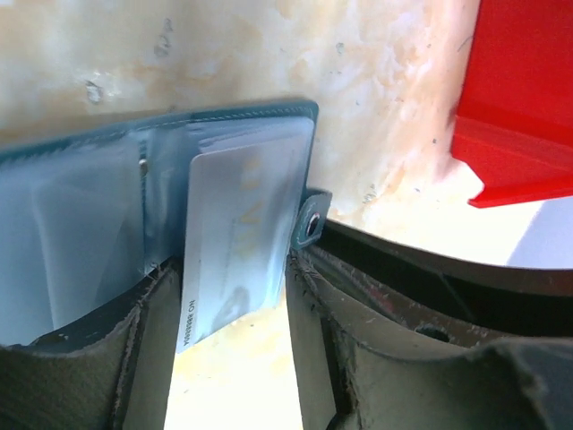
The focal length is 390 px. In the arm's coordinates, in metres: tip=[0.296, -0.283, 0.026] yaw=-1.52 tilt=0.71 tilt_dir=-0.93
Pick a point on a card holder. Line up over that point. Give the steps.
Card holder: at (0, 239)
Going straight down, the gripper lands at: (226, 260)
Gap right in the picture ≈ -0.071 m
Gap up in the picture ≈ 0.034 m
Picture right, in the arm's axes = (cos(yaw), sin(yaw)) = (cos(-1.52), sin(-1.52)) = (0.051, -0.999)
Picture up, in the arm's axes = (-sin(yaw), cos(yaw)) = (0.999, 0.051)
Move = gap right × picture right + gap up × picture up = -0.071 × (0.051, -0.999) + 0.034 × (0.999, 0.051) = (0.030, 0.073) m
Goal = tip + move = (0.296, -0.283) + (0.030, 0.073) = (0.326, -0.210) m
Distance to move = √(0.030² + 0.073²) = 0.079 m
Lined up before moving (within 0.02 m)? 0.079 ≥ 0.02, so no
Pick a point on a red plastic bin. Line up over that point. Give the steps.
Red plastic bin: at (530, 123)
Going straight down, the gripper lands at: (226, 260)
Gap right in the picture ≈ 0.178 m
Gap up in the picture ≈ 0.034 m
Picture right, in the arm's axes = (cos(yaw), sin(yaw)) = (cos(-1.52), sin(-1.52)) = (0.051, -0.999)
Picture up, in the arm's axes = (-sin(yaw), cos(yaw)) = (0.999, 0.051)
Move = gap right × picture right + gap up × picture up = 0.178 × (0.051, -0.999) + 0.034 × (0.999, 0.051) = (0.043, -0.176) m
Goal = tip + move = (0.296, -0.283) + (0.043, -0.176) = (0.339, -0.459) m
Distance to move = √(0.043² + (-0.176)²) = 0.181 m
Lined up before moving (within 0.02 m)? 0.181 ≥ 0.02, so no
